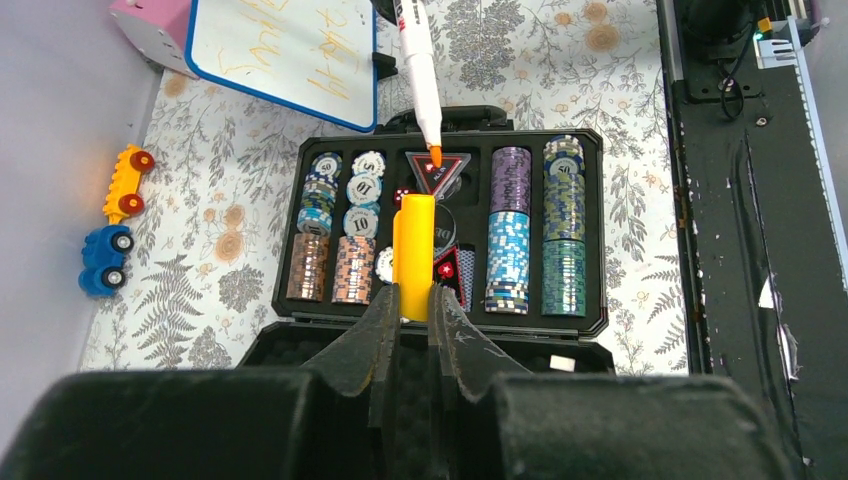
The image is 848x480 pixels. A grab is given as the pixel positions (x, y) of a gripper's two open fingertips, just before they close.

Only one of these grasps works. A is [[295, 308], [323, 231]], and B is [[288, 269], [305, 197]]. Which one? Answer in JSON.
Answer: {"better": "A", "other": "slips"}

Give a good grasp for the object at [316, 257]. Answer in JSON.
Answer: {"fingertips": [[302, 307], [317, 231]]}

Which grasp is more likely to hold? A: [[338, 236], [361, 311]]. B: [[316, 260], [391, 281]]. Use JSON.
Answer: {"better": "A", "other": "slips"}

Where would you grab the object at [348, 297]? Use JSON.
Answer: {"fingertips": [[336, 311], [371, 231]]}

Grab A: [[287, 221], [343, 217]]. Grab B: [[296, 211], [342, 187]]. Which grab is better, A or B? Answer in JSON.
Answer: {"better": "A", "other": "slips"}

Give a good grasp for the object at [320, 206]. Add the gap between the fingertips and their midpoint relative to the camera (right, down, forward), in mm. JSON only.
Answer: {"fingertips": [[296, 200], [341, 202]], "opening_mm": 54, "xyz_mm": [-118, -47, 473]}

